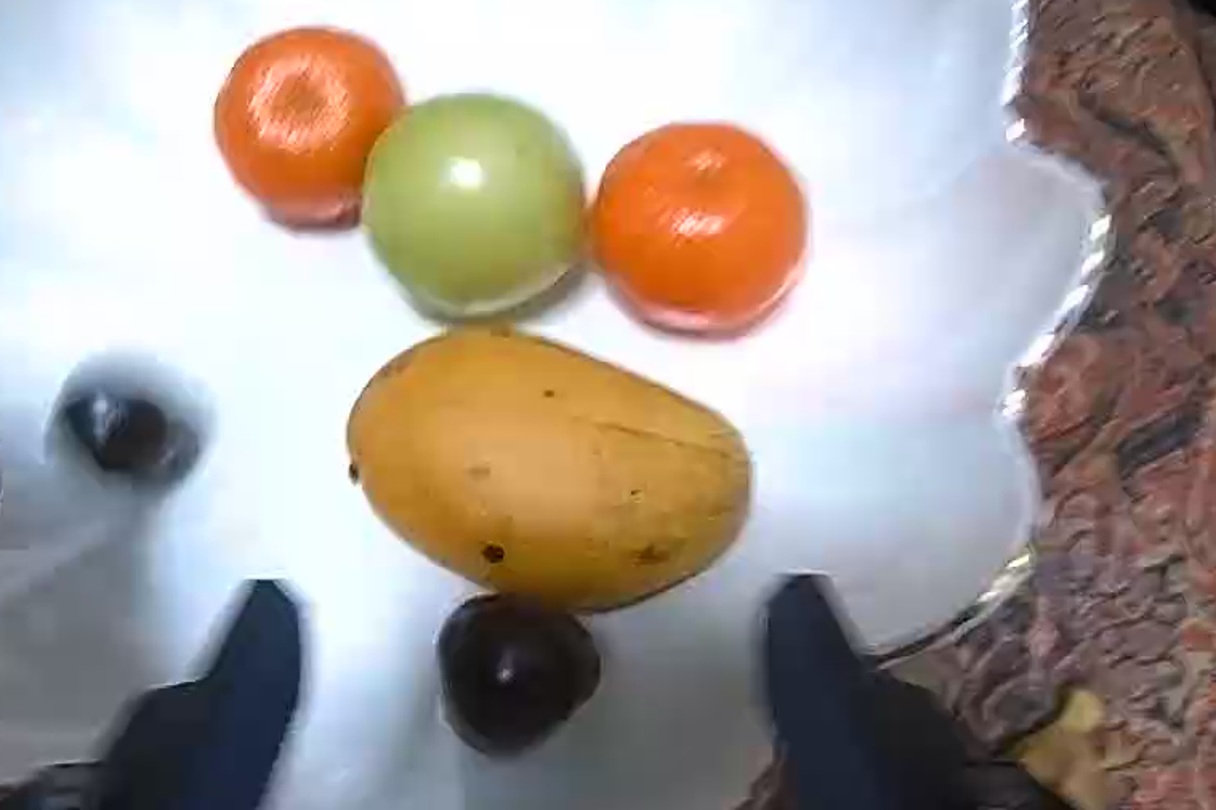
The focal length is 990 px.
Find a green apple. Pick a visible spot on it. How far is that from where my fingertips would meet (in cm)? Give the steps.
Where the fingertips would meet: pixel (537, 608), depth ≈ 12.9 cm
Green apple: pixel (476, 192), depth ≈ 19.6 cm
Ahead = object depth − fingertip depth = 19.6 − 12.9 = 6.7 cm
Right of the fingertips ≈ -1.2 cm
Down from the fingertips ≈ -6.5 cm
Distance = √(ahead² + right² + down²) = √(6.7² + (-1.2)² + (-6.5)²) = 9.4 cm
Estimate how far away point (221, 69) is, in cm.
26.5
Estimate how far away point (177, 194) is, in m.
0.254
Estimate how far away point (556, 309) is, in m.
0.225
